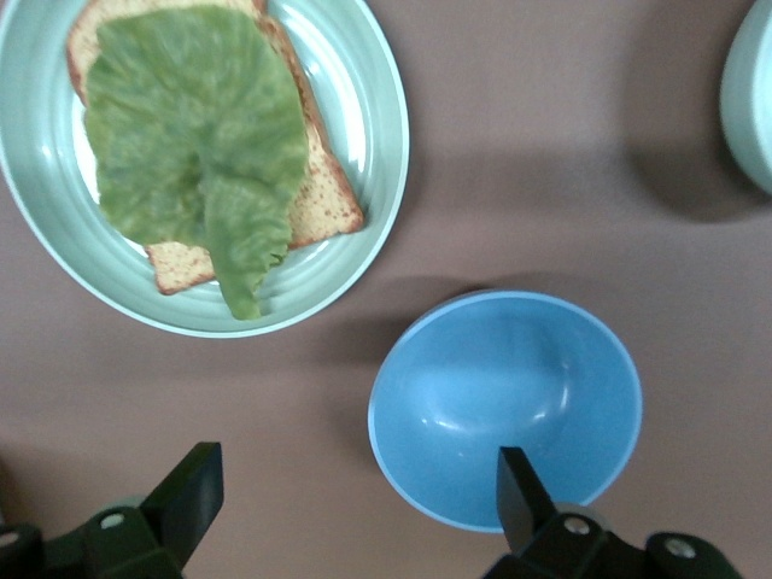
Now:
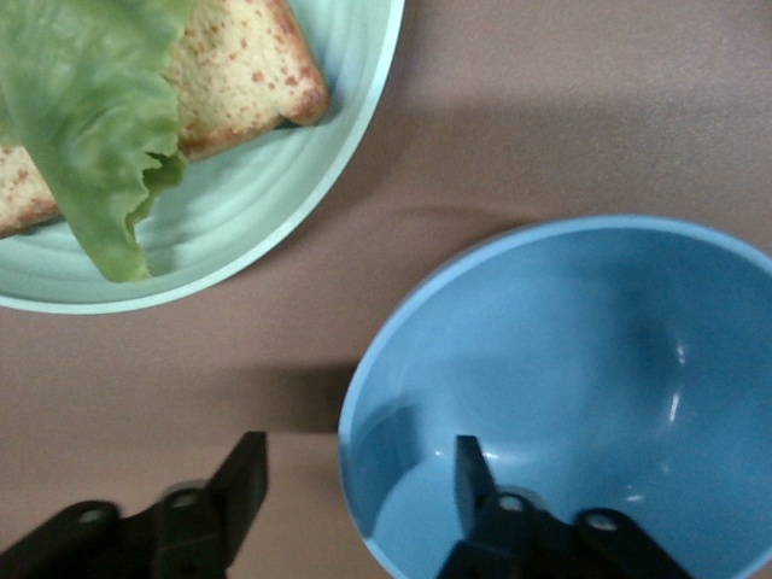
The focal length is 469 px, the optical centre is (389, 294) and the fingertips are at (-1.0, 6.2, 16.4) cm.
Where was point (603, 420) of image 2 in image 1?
[526, 404]
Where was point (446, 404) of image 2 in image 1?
[431, 396]
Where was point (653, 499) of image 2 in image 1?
[559, 447]
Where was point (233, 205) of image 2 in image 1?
[305, 275]
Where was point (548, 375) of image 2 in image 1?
[491, 377]
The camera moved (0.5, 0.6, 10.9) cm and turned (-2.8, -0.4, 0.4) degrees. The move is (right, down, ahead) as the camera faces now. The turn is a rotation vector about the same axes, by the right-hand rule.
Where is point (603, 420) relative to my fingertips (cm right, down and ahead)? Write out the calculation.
Match in image 1: (526, 404)
Lens distortion: small
Without the rotation = (526, 404) rotated by (2.8, 0.4, -0.4) degrees = (529, 379)
Shift in x = 529 - 603 = -74 px
Pixels from centre = 529 - 389 = 140 px
Depth = (focal length * move right - pixels from centre * move ahead) / shift = (469 * 0.5 - 140 * 10.9) / (-74) = (234.5 - 1526) / (-74) = -1291.5 / (-74) = 17.5 cm
Right of the camera = (x - centre x) * depth / focal length = (603 - 389) * 17.5 / 469 = 8.0 cm
Down from the camera = (y - centre y) * depth / focal length = (420 - 294) * 17.5 / 469 = 4.7 cm
From the fingertips = (right, down, depth) - fingertips = (8.0, 4.7, 17.5) - (-1.0, 6.2, 16.4) = (9.0, -1.5, 1.1) cm
Would closing now pinch that exact spot? no
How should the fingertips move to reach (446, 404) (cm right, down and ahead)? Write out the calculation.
Match in image 1: (431, 396)
Lens distortion: small
Without the rotation = (431, 396) rotated by (2.8, 0.4, -0.4) degrees = (435, 372)
Shift in y = 372 - 404 = -32 px
Pixels from centre = 372 - 294 = 78 px
Depth = (focal length * move down - pixels from centre * move ahead) / shift = (469 * 0.6 - 78 * 10.9) / (-32) = (281.4 - 850.2) / (-32) = -568.8 / (-32) = 17.8 cm
Right of the camera = (x - centre x) * depth / focal length = (446 - 389) * 17.8 / 469 = 2.2 cm
Down from the camera = (y - centre y) * depth / focal length = (404 - 294) * 17.8 / 469 = 4.2 cm
From the fingertips = (right, down, depth) - fingertips = (2.2, 4.2, 17.8) - (-1.0, 6.2, 16.4) = (3.2, -2.0, 1.4) cm
Would closing now pinch that exact spot? no
